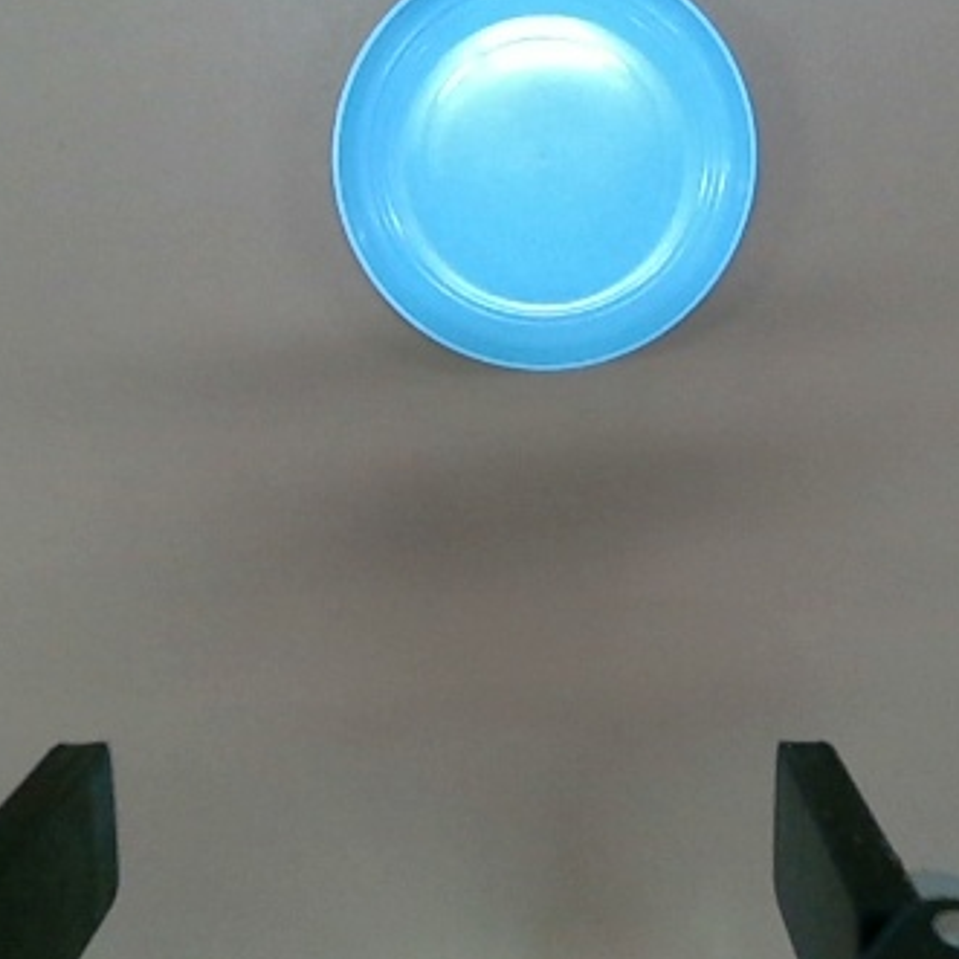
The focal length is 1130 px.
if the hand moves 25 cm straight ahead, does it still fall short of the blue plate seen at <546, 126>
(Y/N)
Y
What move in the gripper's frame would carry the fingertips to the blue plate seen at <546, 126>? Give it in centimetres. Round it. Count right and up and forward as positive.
(2, 13, 39)
